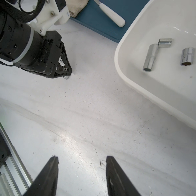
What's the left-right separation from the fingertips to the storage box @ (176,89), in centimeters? right: 17.1 centimeters
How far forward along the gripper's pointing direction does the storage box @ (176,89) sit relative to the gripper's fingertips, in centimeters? 12.9 centimeters
